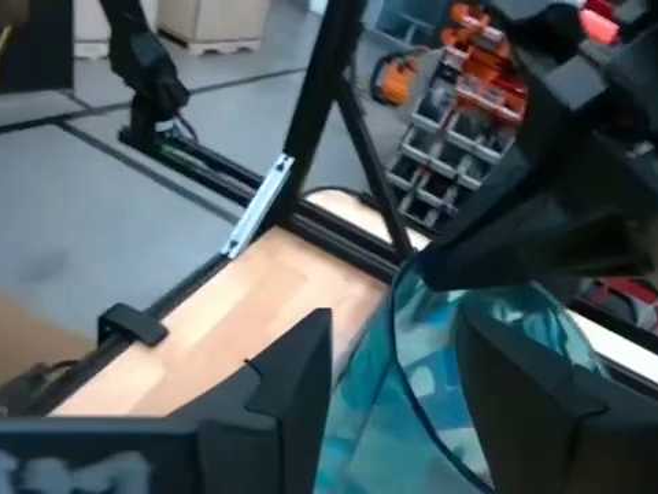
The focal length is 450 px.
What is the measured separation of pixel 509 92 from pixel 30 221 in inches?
79.48

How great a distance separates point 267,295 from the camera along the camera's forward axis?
528mm

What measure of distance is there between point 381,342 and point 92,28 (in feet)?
11.60

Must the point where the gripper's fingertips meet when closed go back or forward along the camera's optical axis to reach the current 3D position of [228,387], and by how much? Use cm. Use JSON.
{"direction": "back", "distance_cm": 4.2}

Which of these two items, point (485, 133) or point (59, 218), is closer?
point (59, 218)

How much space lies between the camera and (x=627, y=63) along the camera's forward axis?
0.426ft

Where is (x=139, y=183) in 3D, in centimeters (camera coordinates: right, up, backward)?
(-84.1, 28.3, -200.2)

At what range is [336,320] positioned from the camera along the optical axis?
0.53 metres

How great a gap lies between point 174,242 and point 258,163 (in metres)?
1.00

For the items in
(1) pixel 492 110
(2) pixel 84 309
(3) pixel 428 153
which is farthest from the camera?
(3) pixel 428 153

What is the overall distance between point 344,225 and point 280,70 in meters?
3.97

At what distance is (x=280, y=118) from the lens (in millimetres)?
3289

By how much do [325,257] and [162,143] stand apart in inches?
12.00

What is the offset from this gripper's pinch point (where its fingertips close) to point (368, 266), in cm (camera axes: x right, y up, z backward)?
(4.0, -0.9, -51.6)

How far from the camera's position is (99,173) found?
1960 millimetres

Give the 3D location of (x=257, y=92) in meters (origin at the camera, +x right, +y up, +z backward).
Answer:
(-0.571, 1.230, -3.563)

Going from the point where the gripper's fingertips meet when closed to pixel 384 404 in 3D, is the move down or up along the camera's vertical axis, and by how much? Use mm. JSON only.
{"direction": "down", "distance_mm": 24}

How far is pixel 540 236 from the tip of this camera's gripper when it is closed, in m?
0.07

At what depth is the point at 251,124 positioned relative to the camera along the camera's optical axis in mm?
3028

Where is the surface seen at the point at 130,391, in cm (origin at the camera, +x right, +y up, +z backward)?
(-16.8, -12.3, -38.2)

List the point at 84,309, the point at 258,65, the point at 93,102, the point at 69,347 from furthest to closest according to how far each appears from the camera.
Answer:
the point at 258,65
the point at 93,102
the point at 84,309
the point at 69,347

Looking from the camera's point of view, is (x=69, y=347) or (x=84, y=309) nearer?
(x=69, y=347)

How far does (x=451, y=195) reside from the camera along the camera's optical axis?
220.0 centimetres

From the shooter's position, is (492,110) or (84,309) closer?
(84,309)

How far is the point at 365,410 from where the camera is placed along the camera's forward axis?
127mm

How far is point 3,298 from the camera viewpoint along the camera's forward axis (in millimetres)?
643

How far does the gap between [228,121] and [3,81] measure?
1174mm
